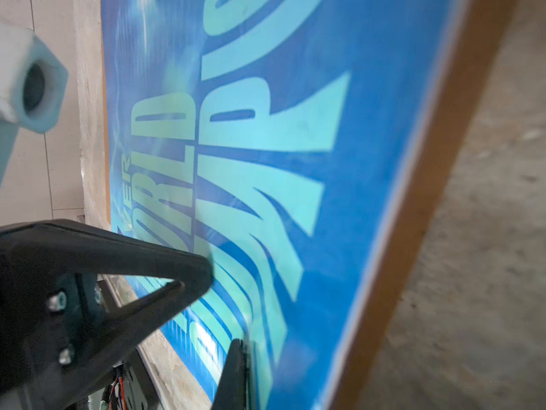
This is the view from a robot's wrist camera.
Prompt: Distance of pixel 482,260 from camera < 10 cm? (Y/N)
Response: Y.

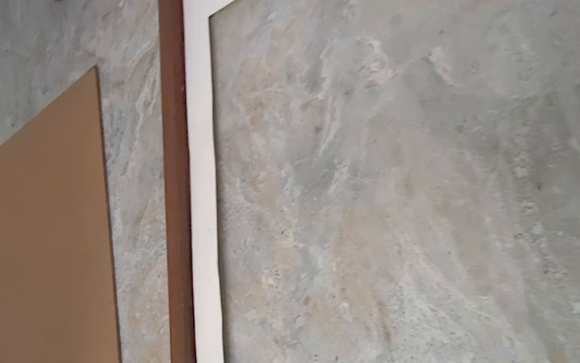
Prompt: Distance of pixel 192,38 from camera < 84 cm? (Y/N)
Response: Y.

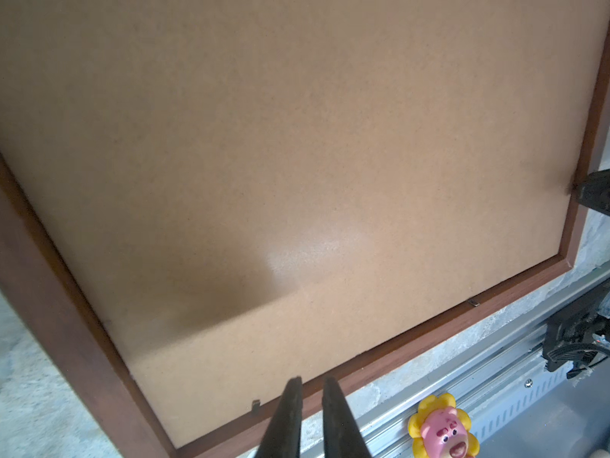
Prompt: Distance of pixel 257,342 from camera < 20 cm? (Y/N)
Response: Y.

